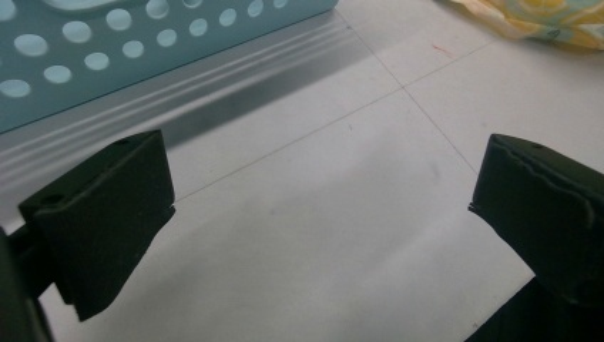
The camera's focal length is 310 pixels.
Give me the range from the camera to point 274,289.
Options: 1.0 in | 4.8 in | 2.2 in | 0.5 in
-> 4.8 in
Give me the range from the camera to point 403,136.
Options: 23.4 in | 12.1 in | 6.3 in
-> 6.3 in
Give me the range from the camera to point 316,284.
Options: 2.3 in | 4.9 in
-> 4.9 in
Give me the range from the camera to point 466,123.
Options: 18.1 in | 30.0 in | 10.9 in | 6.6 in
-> 6.6 in
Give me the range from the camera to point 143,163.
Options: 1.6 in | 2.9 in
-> 2.9 in
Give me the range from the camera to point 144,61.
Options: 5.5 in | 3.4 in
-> 5.5 in
